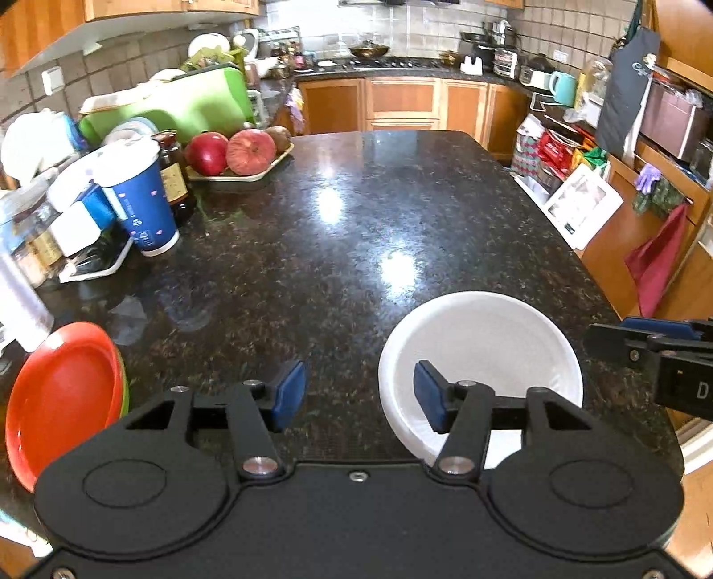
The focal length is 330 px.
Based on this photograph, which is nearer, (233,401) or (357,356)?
(233,401)

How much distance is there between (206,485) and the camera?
0.163ft

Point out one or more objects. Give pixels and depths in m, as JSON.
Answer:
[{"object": "worktop", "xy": [357, 232], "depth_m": 0.402}]

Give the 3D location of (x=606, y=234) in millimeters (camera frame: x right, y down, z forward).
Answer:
(1277, -279, 1364)

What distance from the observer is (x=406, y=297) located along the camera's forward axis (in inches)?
12.88

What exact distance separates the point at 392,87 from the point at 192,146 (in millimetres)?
2254

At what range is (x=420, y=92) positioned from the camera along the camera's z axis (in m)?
2.27

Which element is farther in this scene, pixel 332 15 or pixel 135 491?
pixel 332 15

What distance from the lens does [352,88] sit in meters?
2.22

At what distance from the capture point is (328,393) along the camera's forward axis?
257 mm

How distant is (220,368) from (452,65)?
3149 mm

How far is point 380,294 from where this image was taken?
33.0 centimetres

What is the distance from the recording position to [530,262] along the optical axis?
0.36 m

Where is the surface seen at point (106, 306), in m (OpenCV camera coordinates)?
(-0.317, 0.023, 0.327)

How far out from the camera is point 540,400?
0.265ft

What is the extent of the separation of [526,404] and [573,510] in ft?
0.14

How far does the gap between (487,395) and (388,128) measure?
9.056 feet

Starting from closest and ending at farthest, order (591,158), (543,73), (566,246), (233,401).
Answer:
1. (233,401)
2. (566,246)
3. (591,158)
4. (543,73)
